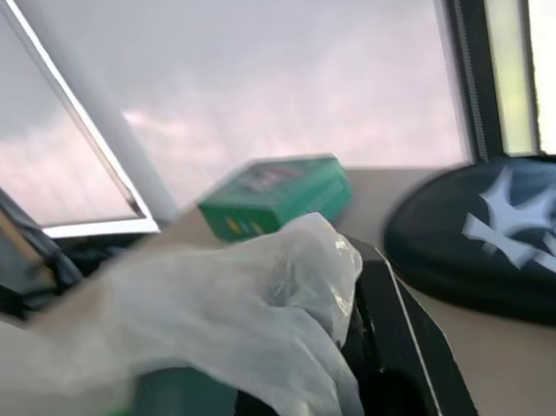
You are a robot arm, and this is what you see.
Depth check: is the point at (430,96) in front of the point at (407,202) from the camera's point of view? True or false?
False.

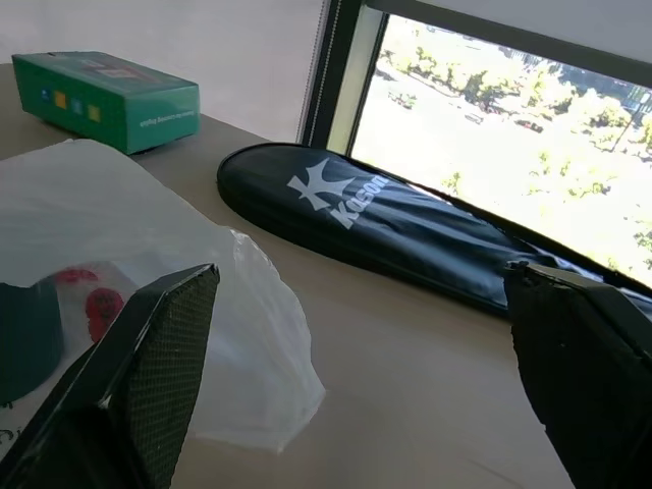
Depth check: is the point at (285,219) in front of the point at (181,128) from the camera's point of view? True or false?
True.

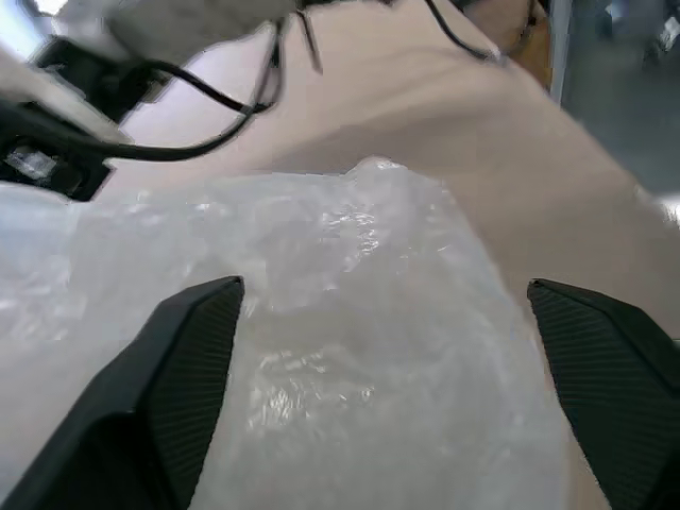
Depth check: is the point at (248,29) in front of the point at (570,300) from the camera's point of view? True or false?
False.

